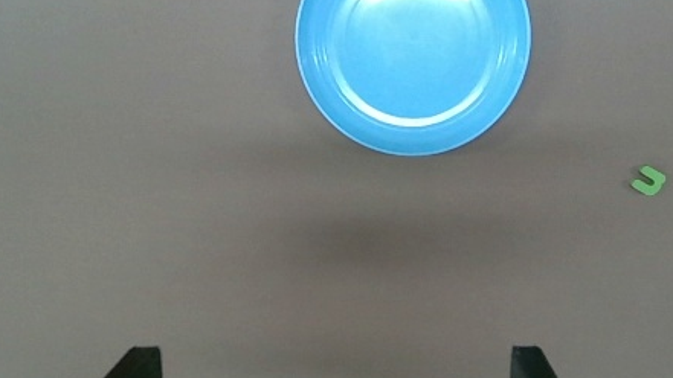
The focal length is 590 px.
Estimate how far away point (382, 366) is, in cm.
57.9
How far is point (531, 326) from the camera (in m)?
0.562
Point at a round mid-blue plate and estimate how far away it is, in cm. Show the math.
Location: (412, 22)
Edge pixels: (296, 37), (530, 37)
Span in pixels = 530 - 296 = 234 px
True span ≈ 19.6 cm
Distance from the camera = focal length · true span / span in pixels = 590 · 19.6 / 234 = 49.4 cm
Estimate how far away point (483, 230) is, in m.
0.547
